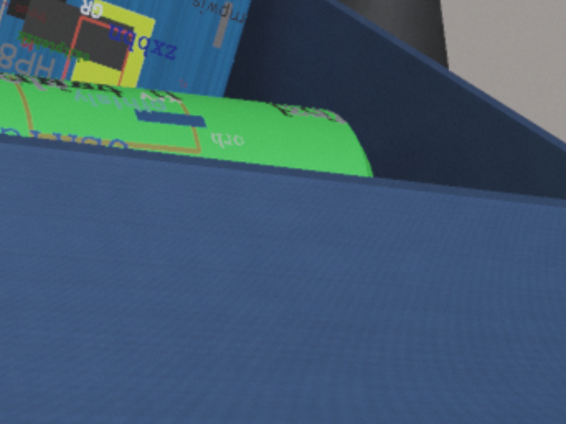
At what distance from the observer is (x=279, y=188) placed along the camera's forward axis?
410 mm

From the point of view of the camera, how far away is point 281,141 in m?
0.489

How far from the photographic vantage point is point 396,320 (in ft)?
1.437

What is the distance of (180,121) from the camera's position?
47.7cm

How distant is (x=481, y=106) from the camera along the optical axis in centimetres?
54.2

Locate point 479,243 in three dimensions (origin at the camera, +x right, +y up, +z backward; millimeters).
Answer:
(47, -7, -440)

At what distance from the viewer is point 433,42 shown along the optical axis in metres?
0.699

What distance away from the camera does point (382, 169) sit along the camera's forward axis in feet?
1.922

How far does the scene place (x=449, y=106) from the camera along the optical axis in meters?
0.556

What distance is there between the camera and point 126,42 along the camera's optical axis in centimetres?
62.2
